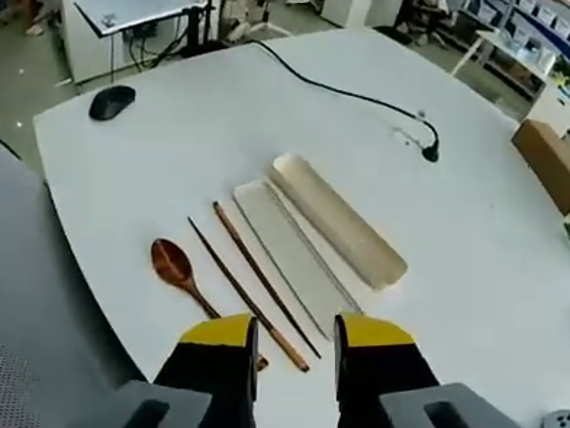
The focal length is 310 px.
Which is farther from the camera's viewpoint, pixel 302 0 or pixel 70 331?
pixel 302 0

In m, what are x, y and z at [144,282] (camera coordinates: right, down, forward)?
(-0.160, 0.081, 0.321)

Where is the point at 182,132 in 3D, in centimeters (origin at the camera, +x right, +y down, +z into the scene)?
(-17.1, -13.2, 47.6)

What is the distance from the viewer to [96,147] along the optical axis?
1.380 ft

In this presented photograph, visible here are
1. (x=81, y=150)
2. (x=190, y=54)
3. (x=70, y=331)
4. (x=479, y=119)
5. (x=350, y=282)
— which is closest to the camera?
(x=70, y=331)

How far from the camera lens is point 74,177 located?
1.242ft

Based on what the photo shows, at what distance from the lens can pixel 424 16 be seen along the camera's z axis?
141.13 inches

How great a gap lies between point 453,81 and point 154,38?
2302 mm

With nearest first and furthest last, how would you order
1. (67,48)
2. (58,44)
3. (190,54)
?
(190,54) → (67,48) → (58,44)

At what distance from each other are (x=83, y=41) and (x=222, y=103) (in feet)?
6.33

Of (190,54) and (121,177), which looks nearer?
(121,177)

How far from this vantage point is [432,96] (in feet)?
2.50

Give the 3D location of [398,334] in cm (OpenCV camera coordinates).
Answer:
(3.7, 4.0, 9.1)

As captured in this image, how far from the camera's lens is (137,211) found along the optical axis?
0.37 metres

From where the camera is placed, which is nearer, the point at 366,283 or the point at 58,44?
the point at 366,283

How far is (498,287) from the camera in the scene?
40.5 cm

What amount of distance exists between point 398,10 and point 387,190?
15.268 feet

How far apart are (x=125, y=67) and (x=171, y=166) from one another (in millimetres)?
2189

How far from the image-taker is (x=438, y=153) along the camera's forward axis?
1.926 feet

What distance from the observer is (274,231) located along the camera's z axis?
1.304ft

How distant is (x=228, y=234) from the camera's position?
38.3cm

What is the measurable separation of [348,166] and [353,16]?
3721 millimetres

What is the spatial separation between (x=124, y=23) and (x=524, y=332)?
0.94 m
